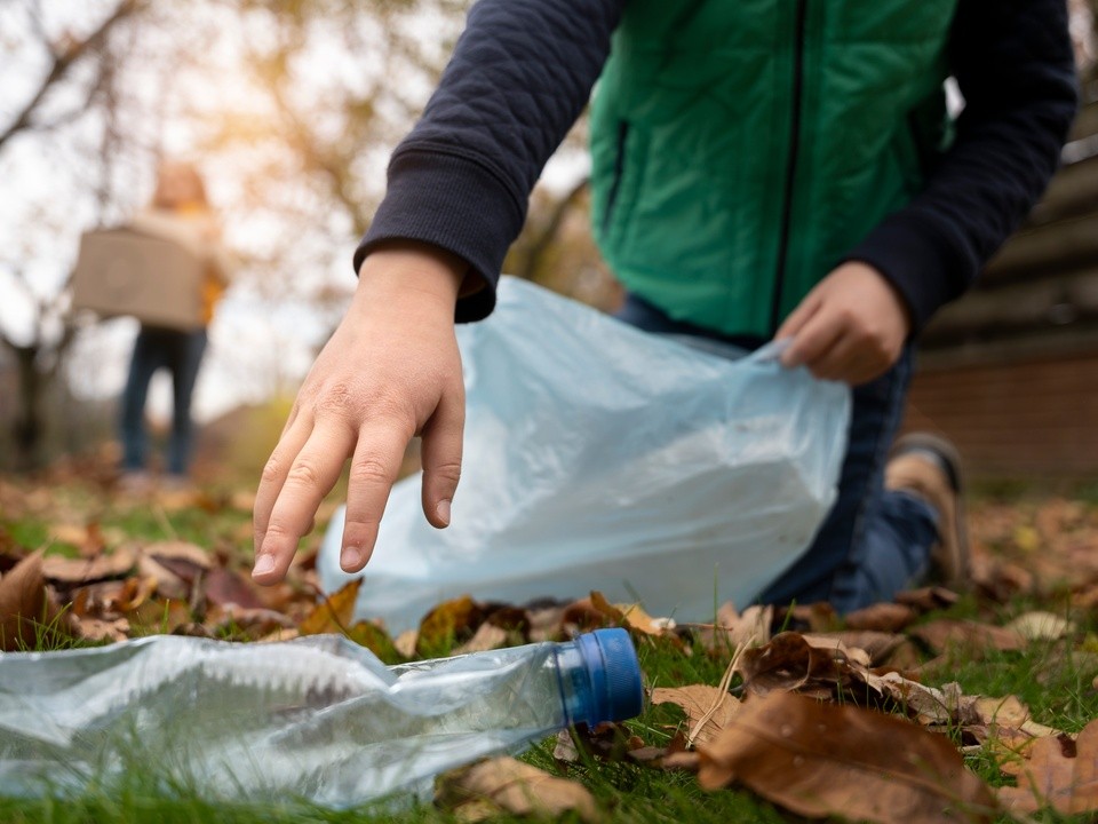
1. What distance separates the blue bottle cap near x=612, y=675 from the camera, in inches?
Around 19.6in.
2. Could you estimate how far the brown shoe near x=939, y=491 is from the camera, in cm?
Around 101.3cm.
